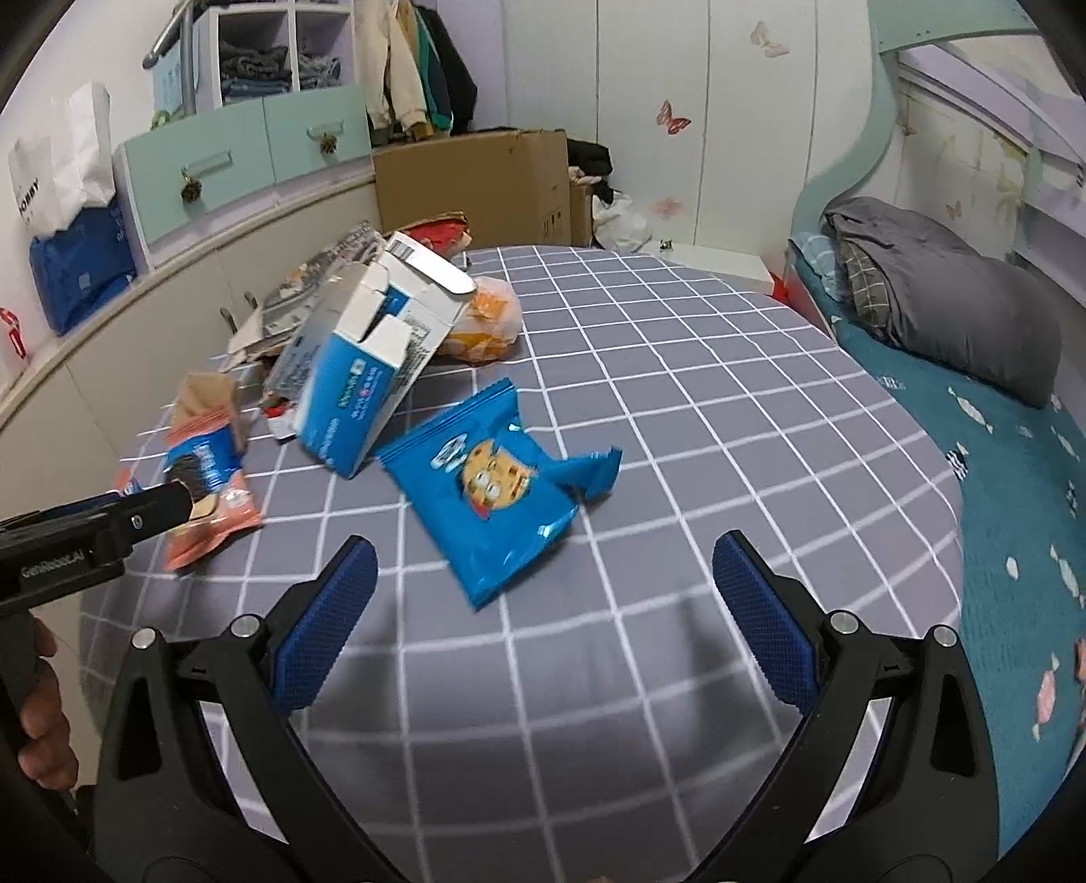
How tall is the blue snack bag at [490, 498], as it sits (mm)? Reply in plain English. Its top is 31 millimeters up.
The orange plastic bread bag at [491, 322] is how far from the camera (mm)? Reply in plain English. It's 241 millimeters away.
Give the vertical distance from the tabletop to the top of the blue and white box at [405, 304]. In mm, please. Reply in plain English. Its top is 81 millimeters up.
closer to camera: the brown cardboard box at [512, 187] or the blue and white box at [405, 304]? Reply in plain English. The blue and white box is nearer.
